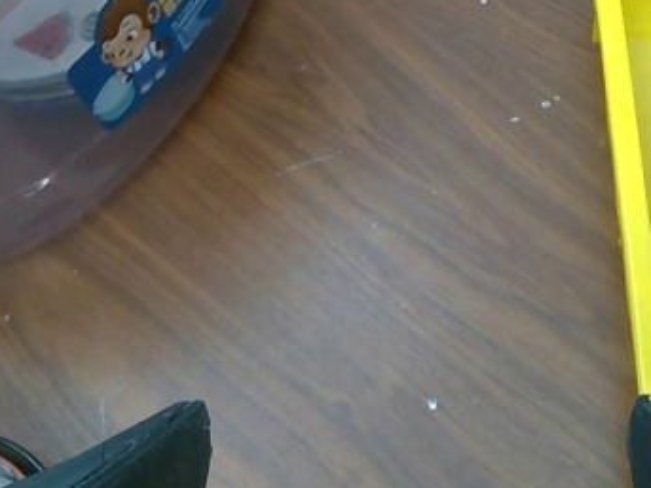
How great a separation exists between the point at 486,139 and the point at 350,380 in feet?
0.501

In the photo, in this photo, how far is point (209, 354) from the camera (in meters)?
0.405

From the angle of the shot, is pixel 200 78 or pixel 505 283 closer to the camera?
pixel 505 283

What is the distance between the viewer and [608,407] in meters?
0.335

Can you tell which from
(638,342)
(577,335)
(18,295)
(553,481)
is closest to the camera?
(638,342)

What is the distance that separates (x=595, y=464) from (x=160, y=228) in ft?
0.894

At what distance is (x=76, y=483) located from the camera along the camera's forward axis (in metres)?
0.101

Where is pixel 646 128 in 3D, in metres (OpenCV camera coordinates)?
(0.170, -0.062, 0.386)

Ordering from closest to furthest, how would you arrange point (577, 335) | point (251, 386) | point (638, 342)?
point (638, 342), point (577, 335), point (251, 386)

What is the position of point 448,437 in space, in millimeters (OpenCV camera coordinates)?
(59, 93, 350)

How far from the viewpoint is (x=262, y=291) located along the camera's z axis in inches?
16.22

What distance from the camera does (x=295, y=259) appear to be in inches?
16.32

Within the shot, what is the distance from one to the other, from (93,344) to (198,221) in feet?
0.293

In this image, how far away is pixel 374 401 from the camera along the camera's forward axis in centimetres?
36.8

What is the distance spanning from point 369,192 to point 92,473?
32.6cm

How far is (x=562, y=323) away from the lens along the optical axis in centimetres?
35.8

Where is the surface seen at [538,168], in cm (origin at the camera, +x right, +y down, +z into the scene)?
(11.4, -4.1, 39.7)

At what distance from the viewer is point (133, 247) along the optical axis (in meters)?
0.447

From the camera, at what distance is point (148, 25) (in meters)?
0.402

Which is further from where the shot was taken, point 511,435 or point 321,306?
point 321,306

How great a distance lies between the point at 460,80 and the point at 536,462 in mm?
220

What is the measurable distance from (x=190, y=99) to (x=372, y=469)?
243 mm

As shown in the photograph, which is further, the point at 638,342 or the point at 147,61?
the point at 147,61
